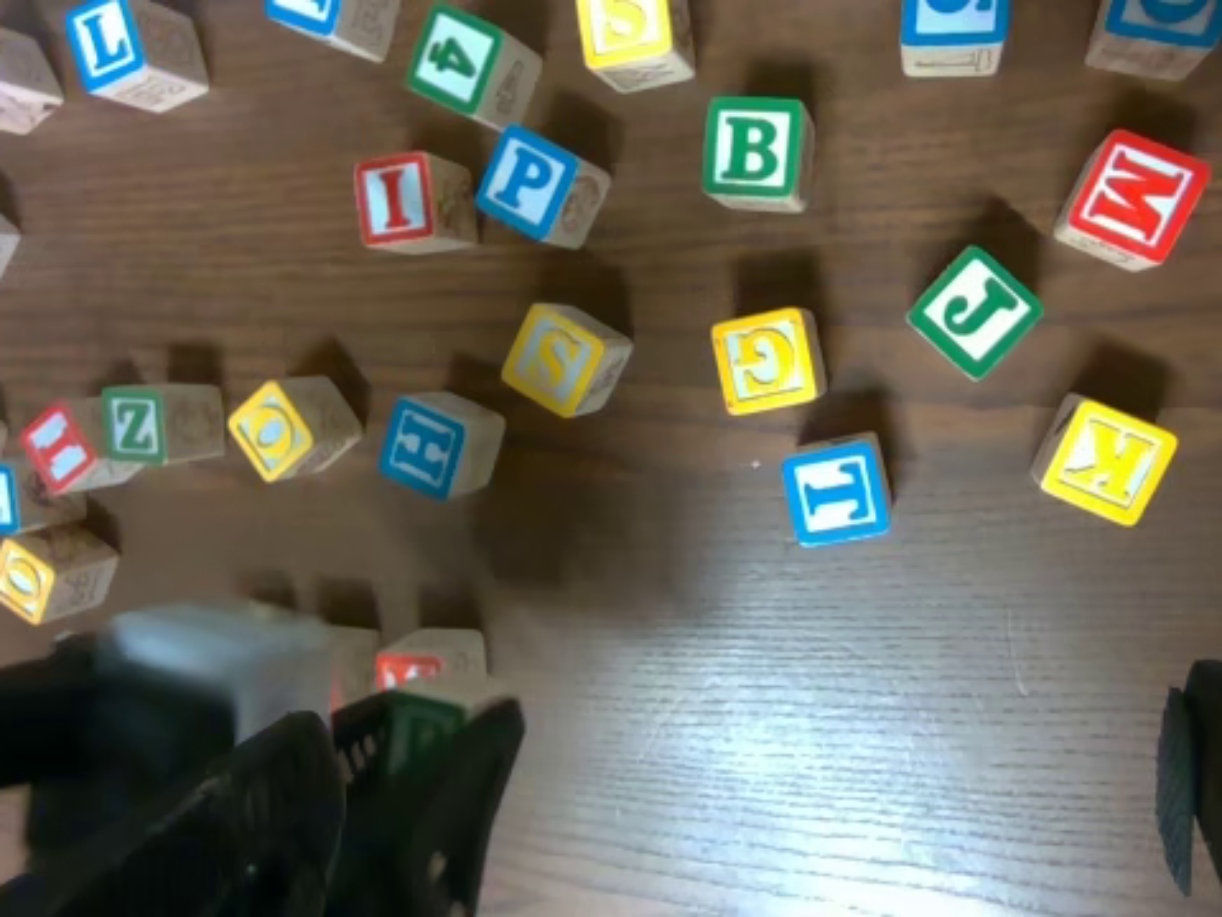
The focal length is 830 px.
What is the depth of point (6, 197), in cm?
36.6
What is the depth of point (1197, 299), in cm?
26.0
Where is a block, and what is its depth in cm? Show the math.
Position in the image: (1126, 215)
Edge pixels: (1083, 177), (1181, 226)
Span in pixels = √((1181 − 1083)² + (226 − 177)²) = 110 px
Real span ≈ 3.0 cm
Depth = focal length × real span ÷ span in pixels = 830 × 3.0 ÷ 110 = 22.6 cm
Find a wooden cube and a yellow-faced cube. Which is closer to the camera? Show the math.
Wooden cube: pixel (294, 424), depth ≈ 31.1 cm
Yellow-faced cube: pixel (770, 357), depth ≈ 26.5 cm
Depths: 26.5 < 31.1
Closer to the camera: yellow-faced cube
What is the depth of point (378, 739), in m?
0.25
